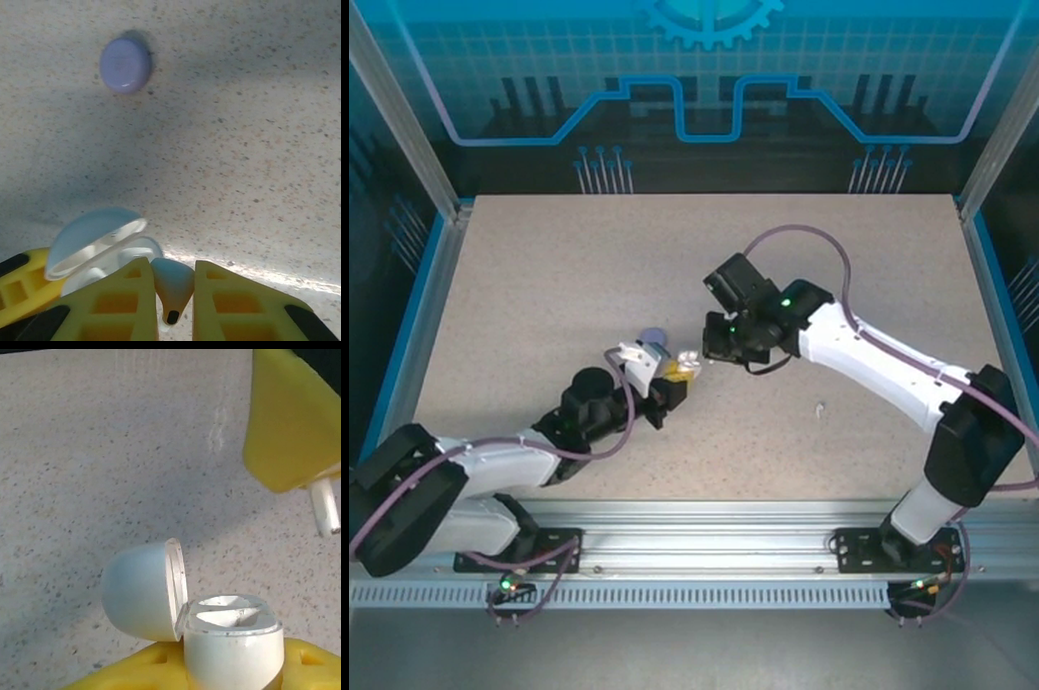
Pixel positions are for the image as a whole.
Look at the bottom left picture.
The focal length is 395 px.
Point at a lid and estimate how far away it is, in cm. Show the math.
Pixel: (144, 589)
Opposite edges: (144, 544), (144, 638)
Size in pixels = 638 − 544 = 94 px
True size ≈ 2.0 cm
Distance = focal length × true size / size in pixels = 395 × 2.0 / 94 = 8.4 cm
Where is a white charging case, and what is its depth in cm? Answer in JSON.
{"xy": [228, 668], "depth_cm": 7.2}
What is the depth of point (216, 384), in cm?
57.0
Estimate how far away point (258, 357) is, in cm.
8.4
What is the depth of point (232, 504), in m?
0.36
